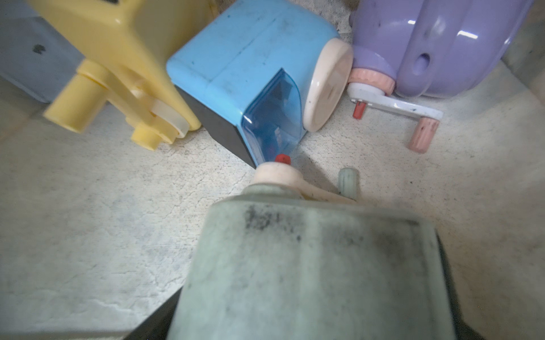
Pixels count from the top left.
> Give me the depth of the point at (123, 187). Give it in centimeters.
14.2 centimeters
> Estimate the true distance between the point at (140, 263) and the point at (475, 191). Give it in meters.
0.222 meters
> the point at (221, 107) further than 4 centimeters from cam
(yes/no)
yes
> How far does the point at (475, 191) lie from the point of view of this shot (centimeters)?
12.5 centimeters
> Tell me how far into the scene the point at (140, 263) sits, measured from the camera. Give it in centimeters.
12.2 centimeters
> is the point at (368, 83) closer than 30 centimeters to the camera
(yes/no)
yes
